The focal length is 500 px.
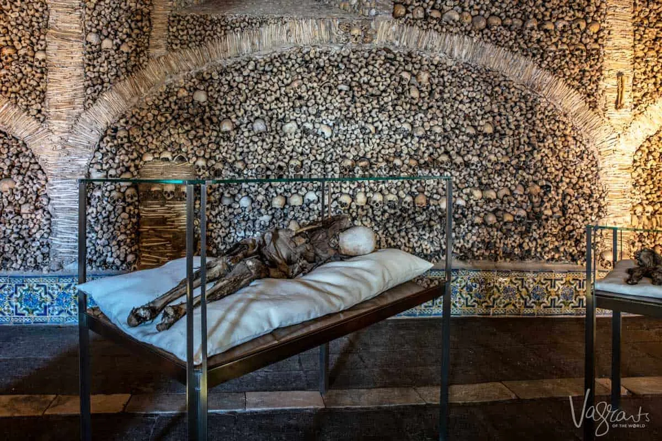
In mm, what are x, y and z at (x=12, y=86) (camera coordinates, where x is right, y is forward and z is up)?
(-2454, 3883, 1036)

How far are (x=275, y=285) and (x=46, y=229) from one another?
2.91 meters

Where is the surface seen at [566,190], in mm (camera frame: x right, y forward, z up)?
(2061, 4398, 263)

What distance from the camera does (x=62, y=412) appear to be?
248 centimetres

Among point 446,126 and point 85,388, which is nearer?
point 85,388

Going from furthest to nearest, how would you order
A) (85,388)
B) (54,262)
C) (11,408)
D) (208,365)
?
(54,262) → (11,408) → (85,388) → (208,365)

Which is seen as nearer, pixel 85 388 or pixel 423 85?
pixel 85 388

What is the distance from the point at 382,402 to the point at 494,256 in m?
2.11

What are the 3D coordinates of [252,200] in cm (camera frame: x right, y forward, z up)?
(-64, 412, 16)

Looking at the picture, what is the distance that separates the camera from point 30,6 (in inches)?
152

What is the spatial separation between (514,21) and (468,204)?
5.30 ft

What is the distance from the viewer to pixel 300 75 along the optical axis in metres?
4.16

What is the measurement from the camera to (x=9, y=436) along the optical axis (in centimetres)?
226

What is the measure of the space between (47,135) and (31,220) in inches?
26.7

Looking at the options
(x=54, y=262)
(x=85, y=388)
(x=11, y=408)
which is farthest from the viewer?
(x=54, y=262)

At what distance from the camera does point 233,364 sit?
4.84 ft

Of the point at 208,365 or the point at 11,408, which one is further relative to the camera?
the point at 11,408

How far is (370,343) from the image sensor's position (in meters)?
3.69

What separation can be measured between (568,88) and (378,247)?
2.16m

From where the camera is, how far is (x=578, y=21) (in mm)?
4328

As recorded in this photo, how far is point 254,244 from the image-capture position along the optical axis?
213 cm

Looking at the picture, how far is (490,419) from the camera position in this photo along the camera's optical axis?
8.35ft

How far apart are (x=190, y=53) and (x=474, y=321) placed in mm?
3195
